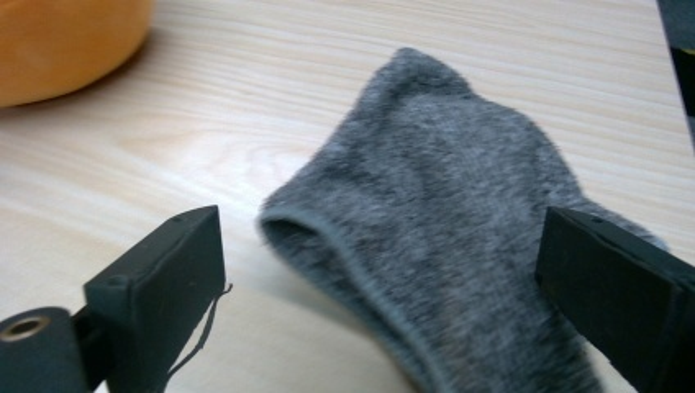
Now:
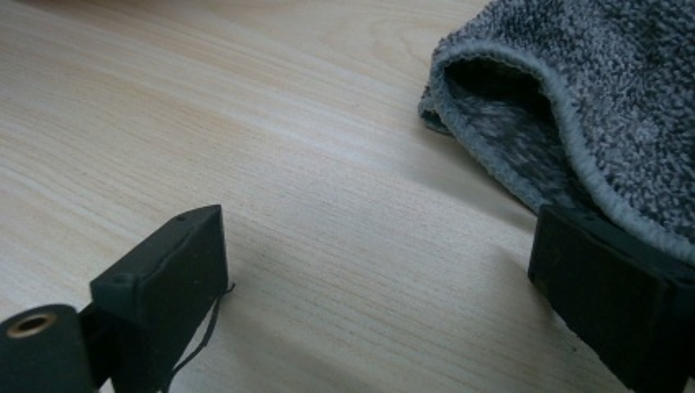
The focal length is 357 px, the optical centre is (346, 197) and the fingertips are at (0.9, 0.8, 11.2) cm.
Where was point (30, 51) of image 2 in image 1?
out of view
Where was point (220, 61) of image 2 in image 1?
[124, 194]
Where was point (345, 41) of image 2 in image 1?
[226, 169]
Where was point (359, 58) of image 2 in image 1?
[236, 184]
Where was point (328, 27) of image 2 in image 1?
[214, 156]
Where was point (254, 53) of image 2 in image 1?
[153, 184]
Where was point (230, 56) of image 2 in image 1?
[133, 189]
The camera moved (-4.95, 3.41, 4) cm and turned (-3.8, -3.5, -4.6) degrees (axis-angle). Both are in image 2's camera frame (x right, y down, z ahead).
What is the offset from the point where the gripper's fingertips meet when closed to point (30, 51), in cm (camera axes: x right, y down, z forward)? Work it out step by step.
Match in image 1: out of view, so can't triangulate
Depth ≈ 15.3 cm
Right of the camera ≈ -13.7 cm
Down from the camera ≈ -6.3 cm
From the fingertips = (right, down, depth) - fingertips = (-13.7, -6.3, 15.3) - (0.9, 0.8, 11.2) = (-14.6, -7.1, 4.1) cm
Between the fingers? no
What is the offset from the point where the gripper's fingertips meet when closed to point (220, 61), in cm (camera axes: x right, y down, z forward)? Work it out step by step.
Match in image 1: (124, 194)
Lens distortion: small
With the camera's turn undone = (124, 194) rotated by (3.8, 3.5, 4.6) degrees = (154, 154)
Shift in y = 154 - 61 = 93 px
Pixels from centre = 154 - 197 = -43 px
Depth = (focal length * move down - pixels from centre * move ahead) / shift = (357 * 3.41 - (-43) * 4) / 93 = (1217.37 - (-172)) / 93 = 1389.37 / 93 = 14.9 cm
Right of the camera = (x - centre x) * depth / focal length = (220 - 346) * 14.9 / 357 = -5.3 cm
Down from the camera = (y - centre y) * depth / focal length = (61 - 197) * 14.9 / 357 = -5.7 cm
From the fingertips = (right, down, depth) - fingertips = (-5.3, -5.7, 14.9) - (0.9, 0.8, 11.2) = (-6.2, -6.5, 3.7) cm
Between the fingers? no
